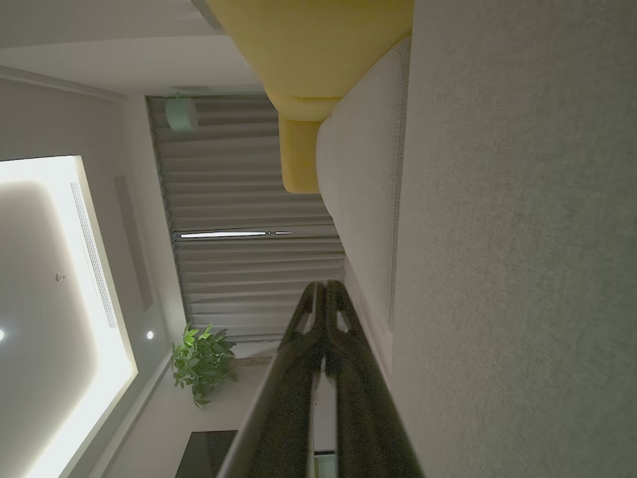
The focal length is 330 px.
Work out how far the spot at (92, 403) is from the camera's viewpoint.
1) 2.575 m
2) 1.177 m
1) 2.575 m
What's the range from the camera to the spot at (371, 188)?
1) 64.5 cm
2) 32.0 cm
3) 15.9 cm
1) 64.5 cm
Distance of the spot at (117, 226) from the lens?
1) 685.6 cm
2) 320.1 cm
2) 320.1 cm
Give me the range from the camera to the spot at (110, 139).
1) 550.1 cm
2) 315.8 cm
2) 315.8 cm
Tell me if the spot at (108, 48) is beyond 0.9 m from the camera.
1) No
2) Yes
2) Yes
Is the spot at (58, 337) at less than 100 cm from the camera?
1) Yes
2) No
2) No
